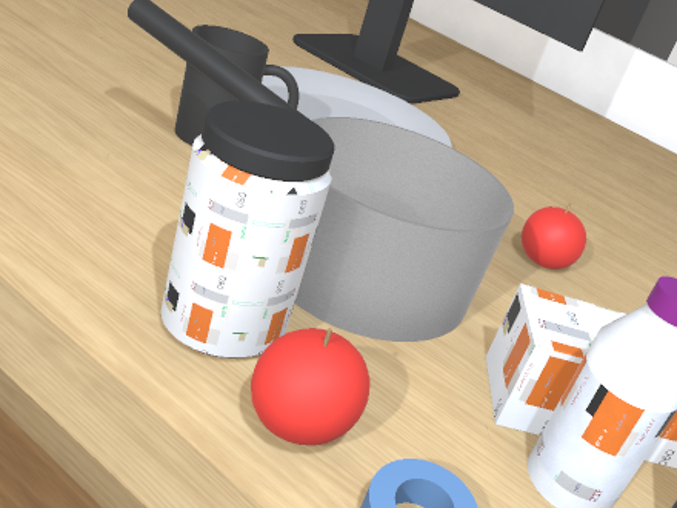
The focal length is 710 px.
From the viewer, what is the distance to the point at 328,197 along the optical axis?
1.515ft

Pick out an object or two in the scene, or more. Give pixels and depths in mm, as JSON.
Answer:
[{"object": "bottle", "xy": [619, 402], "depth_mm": 361}, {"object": "pot", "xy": [360, 243], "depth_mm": 462}, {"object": "jar", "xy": [245, 227], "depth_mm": 390}]

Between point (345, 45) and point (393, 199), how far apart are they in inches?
21.21

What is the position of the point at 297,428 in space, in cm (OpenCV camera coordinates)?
(-2.0, 8.9, 37.0)

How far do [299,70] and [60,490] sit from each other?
2.289 feet

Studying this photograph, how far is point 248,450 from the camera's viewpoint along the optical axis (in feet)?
1.270

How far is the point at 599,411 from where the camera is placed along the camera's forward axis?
37.0 cm

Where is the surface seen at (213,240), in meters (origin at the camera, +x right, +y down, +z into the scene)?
(-0.066, -0.007, 0.398)

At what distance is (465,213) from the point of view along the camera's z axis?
1.923 ft

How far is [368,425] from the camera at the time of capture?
424 mm

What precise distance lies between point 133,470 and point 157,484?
0.55 inches

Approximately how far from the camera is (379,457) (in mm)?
404

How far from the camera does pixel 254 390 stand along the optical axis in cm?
38.3

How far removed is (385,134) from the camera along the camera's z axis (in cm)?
59.3

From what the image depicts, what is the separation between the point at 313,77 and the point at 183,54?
35.2 centimetres
